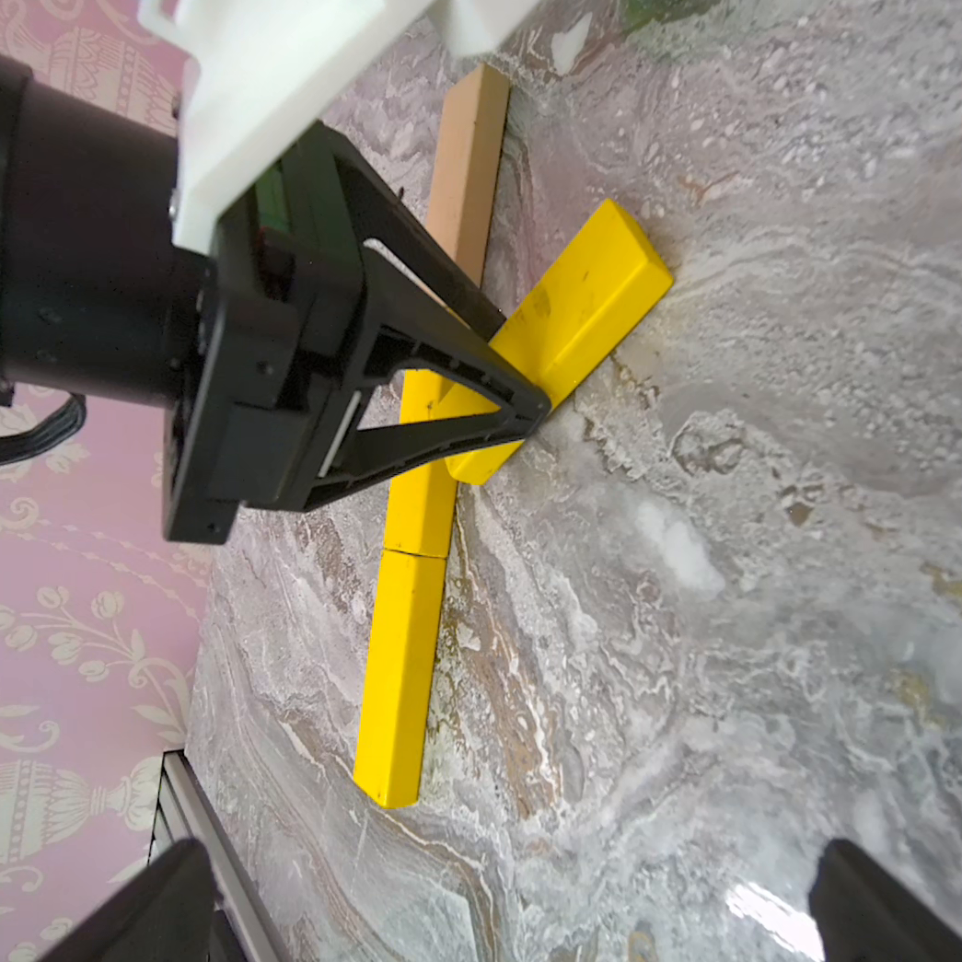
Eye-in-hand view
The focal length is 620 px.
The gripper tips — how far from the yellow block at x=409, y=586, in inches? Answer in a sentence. The distance separating the yellow block at x=409, y=586 from the fingertips is 6.0 inches.
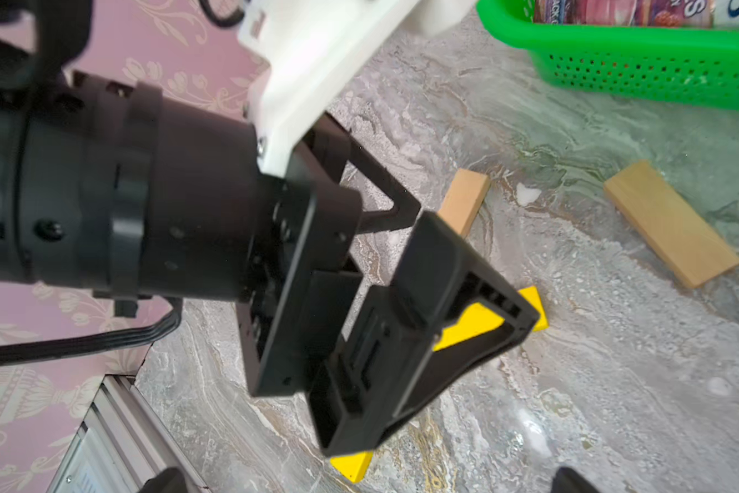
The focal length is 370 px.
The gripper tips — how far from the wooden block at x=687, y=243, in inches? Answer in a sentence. The distance separating the wooden block at x=687, y=243 from the fingertips is 10.7 inches.
